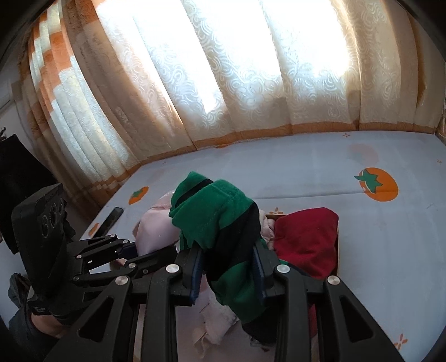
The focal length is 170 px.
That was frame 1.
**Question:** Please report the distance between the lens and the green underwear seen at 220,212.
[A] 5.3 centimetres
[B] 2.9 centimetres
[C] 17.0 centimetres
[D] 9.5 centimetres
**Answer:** D

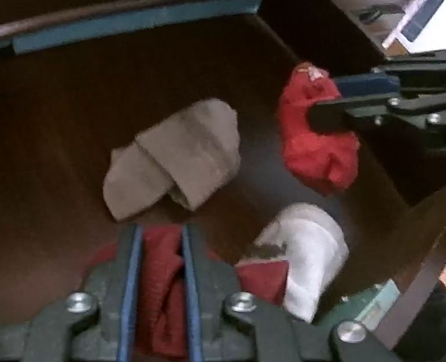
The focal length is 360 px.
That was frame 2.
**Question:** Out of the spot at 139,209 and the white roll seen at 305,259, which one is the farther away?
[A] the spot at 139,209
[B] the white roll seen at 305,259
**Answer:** A

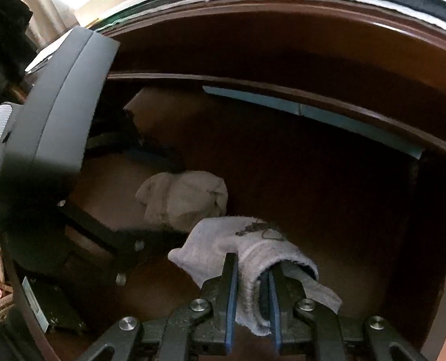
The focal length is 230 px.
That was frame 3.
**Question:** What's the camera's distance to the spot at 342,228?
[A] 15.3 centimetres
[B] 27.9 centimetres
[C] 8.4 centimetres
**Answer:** A

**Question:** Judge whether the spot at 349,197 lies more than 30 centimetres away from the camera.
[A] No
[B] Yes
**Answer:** A

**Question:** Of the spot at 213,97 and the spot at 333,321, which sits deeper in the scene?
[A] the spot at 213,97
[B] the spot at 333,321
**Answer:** A

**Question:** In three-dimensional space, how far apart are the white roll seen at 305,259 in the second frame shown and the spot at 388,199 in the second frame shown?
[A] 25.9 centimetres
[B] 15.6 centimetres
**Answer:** B

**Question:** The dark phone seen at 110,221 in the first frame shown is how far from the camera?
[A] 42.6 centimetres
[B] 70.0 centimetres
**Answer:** A

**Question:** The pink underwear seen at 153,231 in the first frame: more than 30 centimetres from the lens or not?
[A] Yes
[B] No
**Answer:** B

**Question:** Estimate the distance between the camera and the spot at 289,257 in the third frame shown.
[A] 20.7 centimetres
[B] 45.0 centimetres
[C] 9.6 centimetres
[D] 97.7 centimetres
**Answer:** C

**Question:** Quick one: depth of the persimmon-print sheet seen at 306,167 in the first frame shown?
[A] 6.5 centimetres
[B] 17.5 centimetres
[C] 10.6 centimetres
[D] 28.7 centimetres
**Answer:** D

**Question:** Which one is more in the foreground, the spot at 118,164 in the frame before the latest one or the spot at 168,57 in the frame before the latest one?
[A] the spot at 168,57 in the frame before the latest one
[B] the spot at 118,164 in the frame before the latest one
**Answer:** B

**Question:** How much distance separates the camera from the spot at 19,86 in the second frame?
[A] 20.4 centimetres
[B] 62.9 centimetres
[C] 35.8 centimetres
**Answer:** A

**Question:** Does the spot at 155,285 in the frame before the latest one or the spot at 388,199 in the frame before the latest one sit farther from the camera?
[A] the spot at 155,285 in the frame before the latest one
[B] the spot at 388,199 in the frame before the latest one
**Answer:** B

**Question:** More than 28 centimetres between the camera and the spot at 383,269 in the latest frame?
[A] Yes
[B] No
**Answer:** B

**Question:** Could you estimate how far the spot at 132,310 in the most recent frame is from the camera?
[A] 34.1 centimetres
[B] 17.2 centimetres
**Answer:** B

